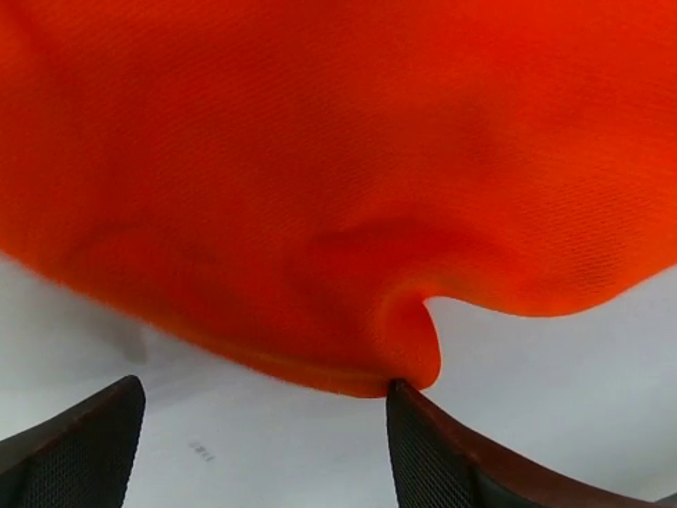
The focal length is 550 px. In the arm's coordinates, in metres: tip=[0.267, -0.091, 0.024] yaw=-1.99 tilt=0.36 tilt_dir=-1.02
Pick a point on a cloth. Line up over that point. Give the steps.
Cloth: pixel (297, 168)
Going straight down, the gripper lands at: (257, 372)
Gap right in the picture ~ 0.010 m
Gap up in the picture ~ 0.058 m
Picture right, in the arm's axes = (cos(yaw), sin(yaw)) = (cos(-1.99), sin(-1.99)) = (-0.407, -0.913)
Picture up, in the arm's axes = (-sin(yaw), cos(yaw)) = (0.913, -0.407)
Move = gap right * picture right + gap up * picture up = 0.010 * (-0.407, -0.913) + 0.058 * (0.913, -0.407) = (0.049, -0.033) m
Target = tip + move = (0.267, -0.091) + (0.049, -0.033) = (0.316, -0.124) m
Length of the move = sqrt(0.049**2 + (-0.033)**2) = 0.059 m
Already lined up (within 0.02 m)? 0.059 >= 0.02, so no
